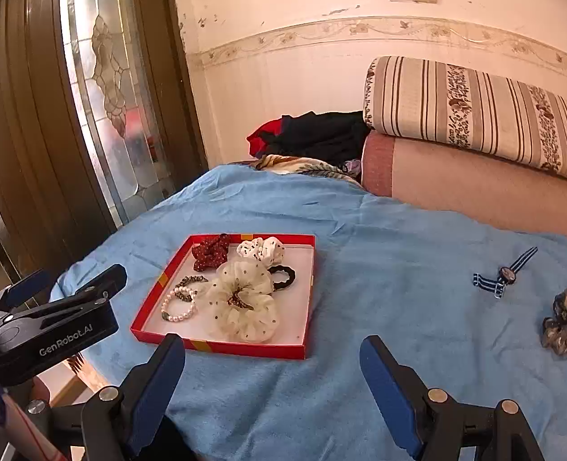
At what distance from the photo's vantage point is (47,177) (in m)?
0.710

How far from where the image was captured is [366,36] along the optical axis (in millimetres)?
800

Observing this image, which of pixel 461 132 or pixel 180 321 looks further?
pixel 461 132

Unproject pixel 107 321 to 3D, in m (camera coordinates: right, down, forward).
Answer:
(-0.096, 0.047, 0.122)

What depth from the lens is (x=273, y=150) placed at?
3.241 feet

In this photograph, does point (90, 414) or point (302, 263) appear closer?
point (90, 414)

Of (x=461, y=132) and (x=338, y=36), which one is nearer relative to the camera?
(x=461, y=132)

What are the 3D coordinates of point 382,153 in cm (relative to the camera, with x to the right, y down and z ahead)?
(28.7, -22.8, 74.9)

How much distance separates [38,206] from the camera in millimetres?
697

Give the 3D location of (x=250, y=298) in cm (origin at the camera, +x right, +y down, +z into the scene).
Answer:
(-4.7, 9.6, 38.0)

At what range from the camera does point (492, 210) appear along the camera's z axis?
59.2 cm

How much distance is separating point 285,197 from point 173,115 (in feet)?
2.686

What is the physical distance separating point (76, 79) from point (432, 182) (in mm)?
1273

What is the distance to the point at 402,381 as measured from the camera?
3.23 inches

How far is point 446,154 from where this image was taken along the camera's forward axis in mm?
638

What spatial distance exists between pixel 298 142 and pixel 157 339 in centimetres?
80.3

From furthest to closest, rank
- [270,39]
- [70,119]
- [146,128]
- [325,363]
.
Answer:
1. [146,128]
2. [270,39]
3. [70,119]
4. [325,363]

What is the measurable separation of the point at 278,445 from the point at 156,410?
0.761ft

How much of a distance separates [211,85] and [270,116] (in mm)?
389

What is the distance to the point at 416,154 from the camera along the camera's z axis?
68.3 cm

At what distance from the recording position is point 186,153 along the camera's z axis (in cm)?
130.0

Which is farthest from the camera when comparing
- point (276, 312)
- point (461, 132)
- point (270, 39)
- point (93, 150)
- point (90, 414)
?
point (270, 39)

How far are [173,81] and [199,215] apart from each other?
0.845 metres
